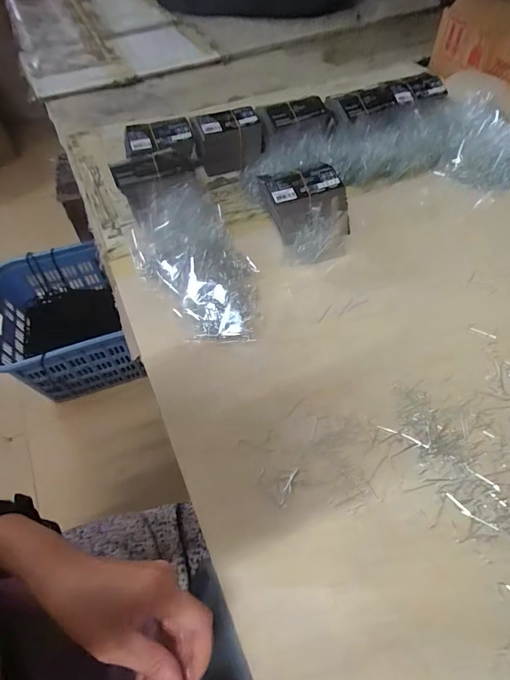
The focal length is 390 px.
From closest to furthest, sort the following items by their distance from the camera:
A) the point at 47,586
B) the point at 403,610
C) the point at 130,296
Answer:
1. the point at 47,586
2. the point at 403,610
3. the point at 130,296

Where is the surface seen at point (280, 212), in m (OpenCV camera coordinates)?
(0.033, -0.164, 0.505)

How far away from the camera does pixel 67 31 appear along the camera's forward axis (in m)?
1.05

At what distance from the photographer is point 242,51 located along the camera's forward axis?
98.2 centimetres

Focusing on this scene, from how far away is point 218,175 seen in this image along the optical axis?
65.8cm

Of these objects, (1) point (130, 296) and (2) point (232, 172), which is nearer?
(1) point (130, 296)

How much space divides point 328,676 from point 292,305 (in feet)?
1.15

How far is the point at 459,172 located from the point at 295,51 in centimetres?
63.0

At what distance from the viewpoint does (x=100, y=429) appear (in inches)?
46.24

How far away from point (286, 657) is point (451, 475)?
0.20 metres

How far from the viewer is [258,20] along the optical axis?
3.519ft

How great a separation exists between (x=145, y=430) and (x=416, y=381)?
0.92m

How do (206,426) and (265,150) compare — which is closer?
(206,426)

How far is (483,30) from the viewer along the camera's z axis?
2.329 feet

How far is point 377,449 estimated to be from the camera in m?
0.37

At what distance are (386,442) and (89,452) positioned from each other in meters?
0.99

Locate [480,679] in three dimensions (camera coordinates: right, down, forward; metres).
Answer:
(0.159, 0.239, 0.277)

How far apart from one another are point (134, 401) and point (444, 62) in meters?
1.18

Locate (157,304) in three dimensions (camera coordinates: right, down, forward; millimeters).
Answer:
(-120, -44, 486)

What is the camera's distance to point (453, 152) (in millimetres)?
620

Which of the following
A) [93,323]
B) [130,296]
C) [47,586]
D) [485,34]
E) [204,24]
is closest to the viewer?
[47,586]

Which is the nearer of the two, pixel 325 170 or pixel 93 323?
pixel 325 170

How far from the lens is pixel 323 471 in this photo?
14.36 inches
